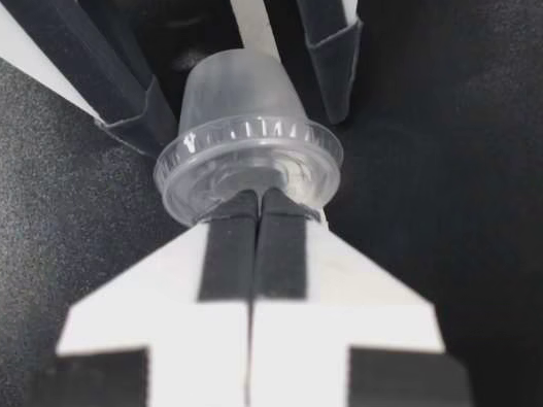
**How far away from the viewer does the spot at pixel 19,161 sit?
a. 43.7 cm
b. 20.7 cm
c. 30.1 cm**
b

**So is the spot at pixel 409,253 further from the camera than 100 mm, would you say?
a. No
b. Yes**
b

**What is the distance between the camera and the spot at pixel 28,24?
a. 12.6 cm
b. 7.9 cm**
a

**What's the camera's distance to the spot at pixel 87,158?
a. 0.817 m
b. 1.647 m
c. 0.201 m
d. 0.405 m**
c

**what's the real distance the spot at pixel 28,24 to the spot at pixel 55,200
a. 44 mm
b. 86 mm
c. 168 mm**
b

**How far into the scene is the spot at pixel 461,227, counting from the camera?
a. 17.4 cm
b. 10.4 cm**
a

